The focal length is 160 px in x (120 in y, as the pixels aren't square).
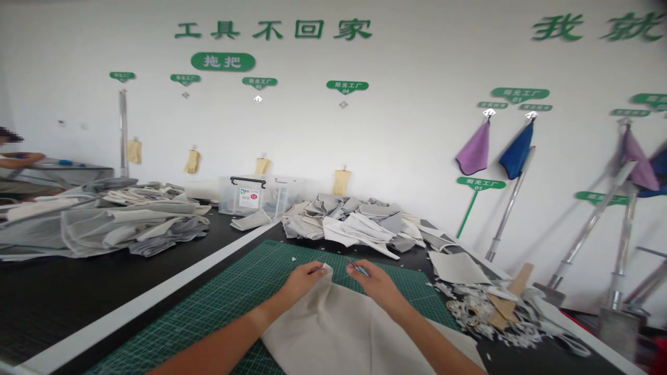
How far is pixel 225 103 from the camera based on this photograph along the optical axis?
57.93 inches

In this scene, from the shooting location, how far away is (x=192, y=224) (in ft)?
2.243

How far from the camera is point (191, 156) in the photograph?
1.815m

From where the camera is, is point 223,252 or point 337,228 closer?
point 223,252

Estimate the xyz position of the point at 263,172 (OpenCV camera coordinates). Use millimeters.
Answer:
(-640, -178, 1534)

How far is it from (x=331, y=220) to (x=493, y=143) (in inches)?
52.63

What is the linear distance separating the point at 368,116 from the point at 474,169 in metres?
0.950

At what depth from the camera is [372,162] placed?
1.264 m

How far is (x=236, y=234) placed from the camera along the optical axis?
80.2cm

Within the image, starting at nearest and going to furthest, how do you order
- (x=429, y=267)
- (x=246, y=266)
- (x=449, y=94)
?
(x=246, y=266)
(x=429, y=267)
(x=449, y=94)

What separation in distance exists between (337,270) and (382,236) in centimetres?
32.8

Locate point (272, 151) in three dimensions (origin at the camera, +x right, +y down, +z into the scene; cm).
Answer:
(-53.9, -43.4, 149.2)

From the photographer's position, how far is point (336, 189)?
138.8 centimetres

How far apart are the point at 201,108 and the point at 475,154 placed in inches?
96.19

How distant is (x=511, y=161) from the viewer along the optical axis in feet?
3.793

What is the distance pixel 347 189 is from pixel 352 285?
3.204 ft

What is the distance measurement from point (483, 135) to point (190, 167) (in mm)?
2791

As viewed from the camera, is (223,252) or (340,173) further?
(340,173)

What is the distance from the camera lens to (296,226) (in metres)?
0.713

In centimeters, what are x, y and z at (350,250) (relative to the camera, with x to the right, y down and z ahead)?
(8.7, 35.7, 66.6)

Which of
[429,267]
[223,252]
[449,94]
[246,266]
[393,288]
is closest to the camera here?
[393,288]

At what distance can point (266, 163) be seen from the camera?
152.5 cm

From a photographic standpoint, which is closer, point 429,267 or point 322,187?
point 429,267
